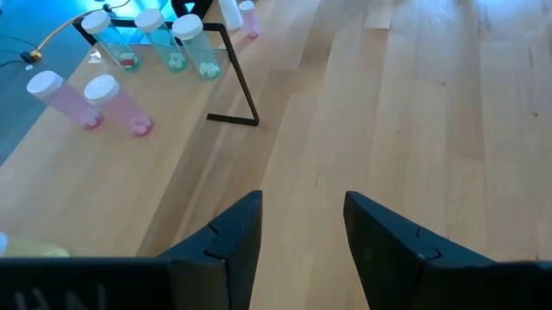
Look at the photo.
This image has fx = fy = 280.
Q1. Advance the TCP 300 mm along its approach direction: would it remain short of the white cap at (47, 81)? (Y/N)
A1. N

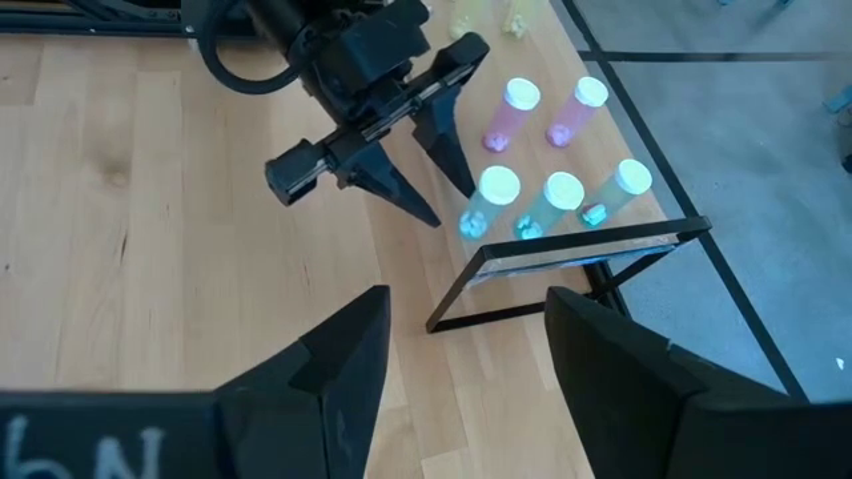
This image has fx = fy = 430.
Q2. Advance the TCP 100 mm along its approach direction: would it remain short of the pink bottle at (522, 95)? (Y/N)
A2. Y

